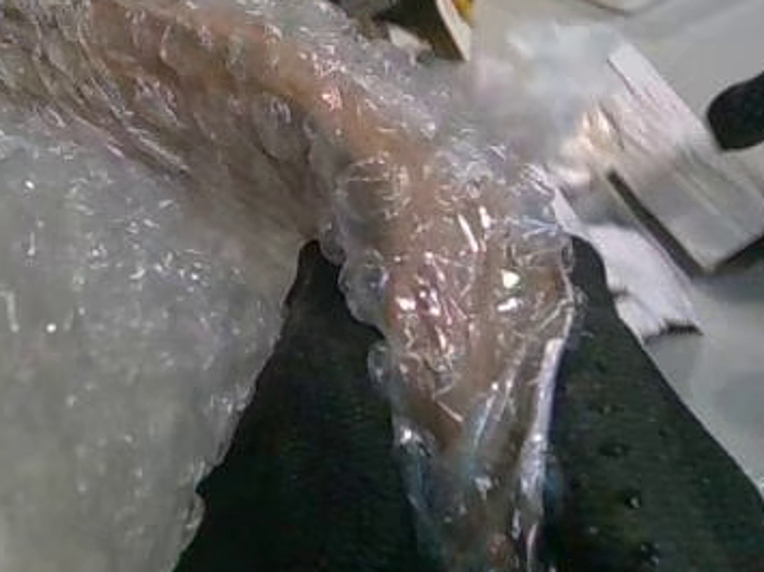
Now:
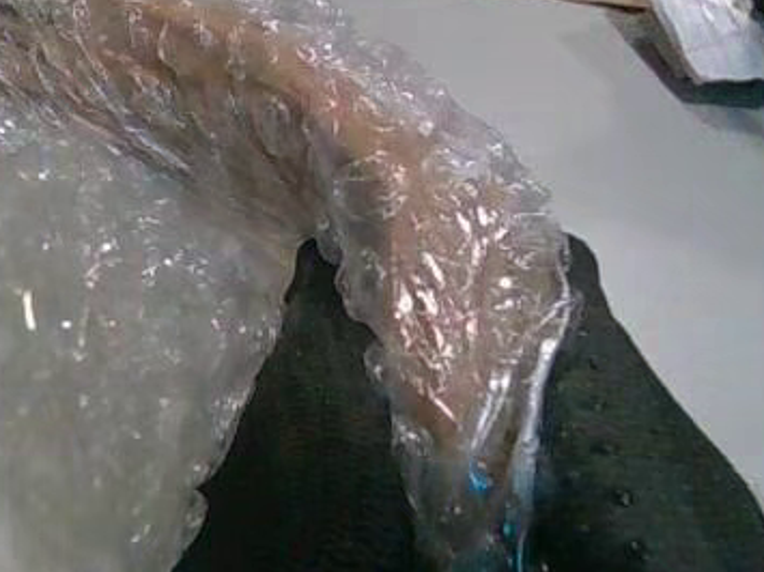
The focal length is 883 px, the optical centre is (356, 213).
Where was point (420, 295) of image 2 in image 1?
moved
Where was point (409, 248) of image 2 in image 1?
moved
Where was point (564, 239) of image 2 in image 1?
on the gripper
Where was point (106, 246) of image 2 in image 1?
moved
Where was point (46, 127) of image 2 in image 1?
moved
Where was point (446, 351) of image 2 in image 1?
moved
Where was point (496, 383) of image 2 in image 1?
moved
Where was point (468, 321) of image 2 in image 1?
moved
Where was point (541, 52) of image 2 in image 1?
hidden
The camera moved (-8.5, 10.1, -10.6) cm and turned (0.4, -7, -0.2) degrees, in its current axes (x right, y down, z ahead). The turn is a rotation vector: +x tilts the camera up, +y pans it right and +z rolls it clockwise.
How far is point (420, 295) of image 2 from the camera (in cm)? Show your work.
Match in image 1: it moved, so can't triangulate
Depth by eye ≈ 6.8 cm
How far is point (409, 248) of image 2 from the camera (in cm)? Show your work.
Match in image 1: it moved, so can't triangulate
Depth by eye ≈ 7.1 cm
